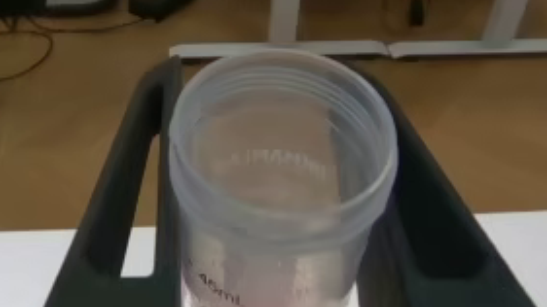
[request] The spot at pixel (304, 47) or the spot at pixel (88, 117): which one is farther away from the camera?
[reply] spot at pixel (304, 47)
[request] Less than 400 cm from the camera: is that where the spot at pixel (213, 0) is?
[reply] Yep.
[request] Which has more distance from the camera: the spot at pixel (146, 2) or the spot at pixel (22, 156)?
[reply] spot at pixel (146, 2)
[request] farther from camera: the spot at pixel (55, 158) or the spot at pixel (109, 16)?
[reply] spot at pixel (109, 16)
